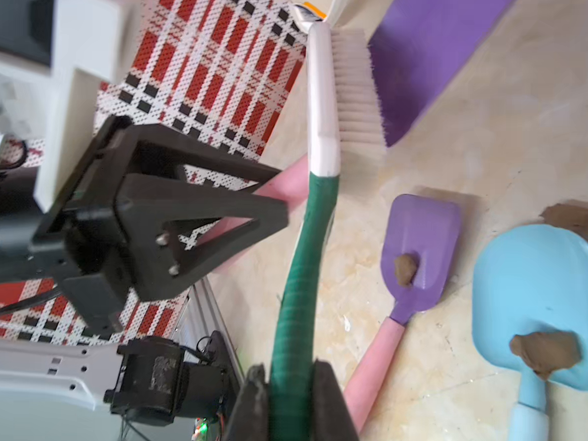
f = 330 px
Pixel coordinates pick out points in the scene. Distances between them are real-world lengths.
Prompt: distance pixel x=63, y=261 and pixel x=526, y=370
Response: 25.0cm.

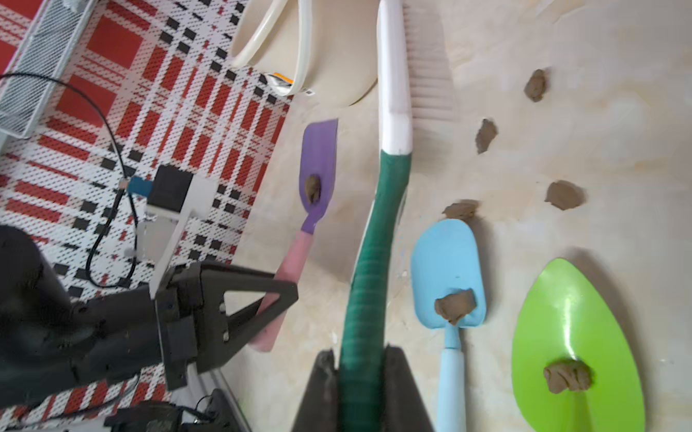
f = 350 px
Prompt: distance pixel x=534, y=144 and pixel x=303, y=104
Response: 52.6cm.

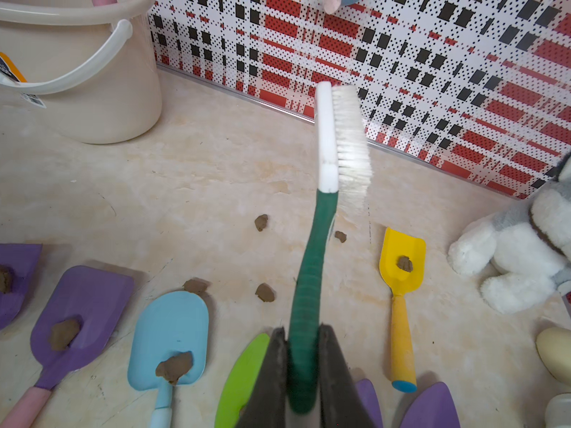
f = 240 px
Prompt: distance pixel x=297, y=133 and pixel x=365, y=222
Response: 23.3cm.

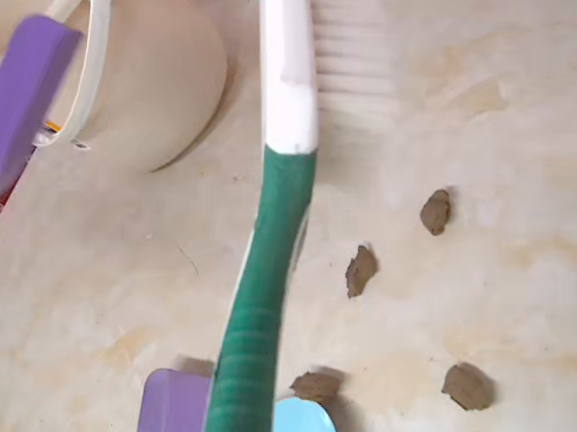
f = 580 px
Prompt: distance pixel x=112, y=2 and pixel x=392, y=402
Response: 31.5cm.

